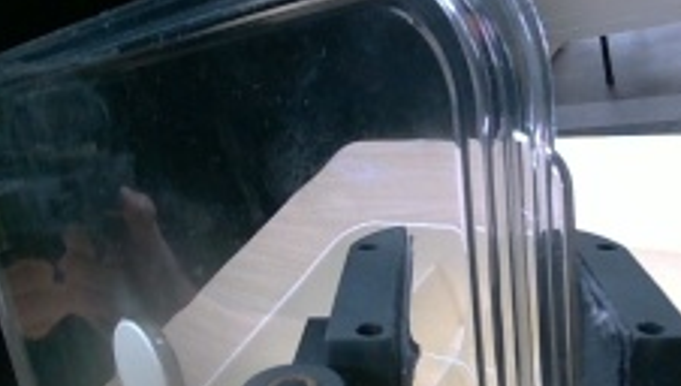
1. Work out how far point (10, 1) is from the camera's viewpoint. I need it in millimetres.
Roughly 1312 millimetres.
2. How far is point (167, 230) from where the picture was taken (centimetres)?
Roughly 23.3 centimetres.
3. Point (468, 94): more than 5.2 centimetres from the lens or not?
Yep.
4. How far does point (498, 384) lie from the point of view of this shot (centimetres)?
Roughly 9.2 centimetres.
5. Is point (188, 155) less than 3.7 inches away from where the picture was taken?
Nope.
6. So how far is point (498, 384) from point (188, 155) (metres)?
Roughly 0.146 metres.
